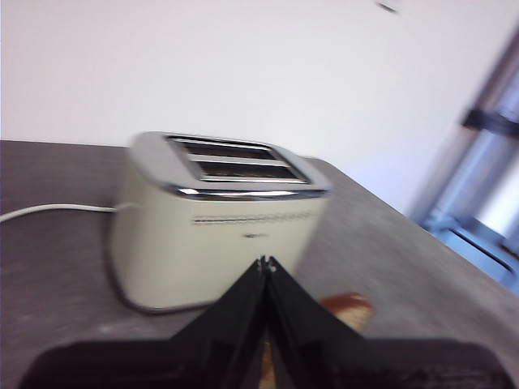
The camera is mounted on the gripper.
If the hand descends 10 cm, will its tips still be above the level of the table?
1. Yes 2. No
1
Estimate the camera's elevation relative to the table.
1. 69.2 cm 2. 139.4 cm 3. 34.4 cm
3
